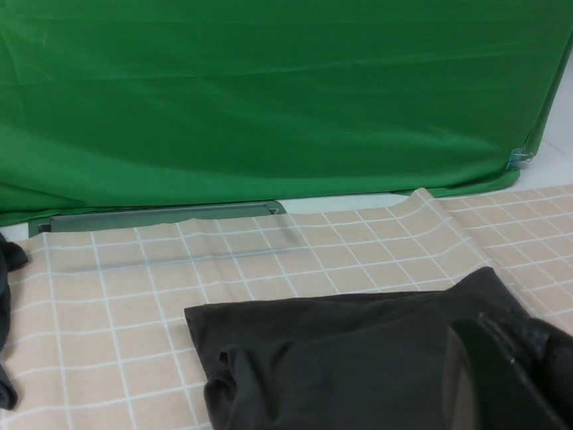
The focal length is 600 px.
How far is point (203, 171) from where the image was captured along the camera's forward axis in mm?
721

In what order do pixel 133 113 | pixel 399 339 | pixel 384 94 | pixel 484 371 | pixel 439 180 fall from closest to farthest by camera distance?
1. pixel 484 371
2. pixel 399 339
3. pixel 133 113
4. pixel 384 94
5. pixel 439 180

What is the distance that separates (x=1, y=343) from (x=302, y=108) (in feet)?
1.35

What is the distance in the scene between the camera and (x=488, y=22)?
74.0 centimetres

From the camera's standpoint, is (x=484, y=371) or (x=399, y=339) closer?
(x=484, y=371)

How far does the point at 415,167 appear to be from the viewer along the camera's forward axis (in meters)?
0.84

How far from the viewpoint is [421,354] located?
1.859ft

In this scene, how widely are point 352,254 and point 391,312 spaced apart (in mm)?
101

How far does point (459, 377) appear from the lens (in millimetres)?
109

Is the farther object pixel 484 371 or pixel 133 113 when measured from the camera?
pixel 133 113

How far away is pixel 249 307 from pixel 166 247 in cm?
13.8

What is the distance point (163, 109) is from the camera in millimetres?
657

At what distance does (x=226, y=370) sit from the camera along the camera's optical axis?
48.9 centimetres

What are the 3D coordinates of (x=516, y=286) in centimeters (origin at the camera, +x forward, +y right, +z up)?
(70.0, 26.4, -8.2)

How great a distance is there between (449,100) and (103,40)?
44.3 cm

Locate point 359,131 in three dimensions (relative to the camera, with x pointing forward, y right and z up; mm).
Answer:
(768, 93, 106)

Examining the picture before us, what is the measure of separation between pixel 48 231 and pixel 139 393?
0.24 metres

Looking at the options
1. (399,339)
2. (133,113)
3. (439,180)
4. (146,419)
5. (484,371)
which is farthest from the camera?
(439,180)

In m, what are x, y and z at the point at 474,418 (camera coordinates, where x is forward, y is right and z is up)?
(0.100, 0.031, -0.033)

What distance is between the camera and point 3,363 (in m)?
0.49

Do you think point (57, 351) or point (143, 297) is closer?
point (57, 351)

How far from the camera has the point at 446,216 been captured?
0.78 metres

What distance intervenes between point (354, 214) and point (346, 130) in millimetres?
107
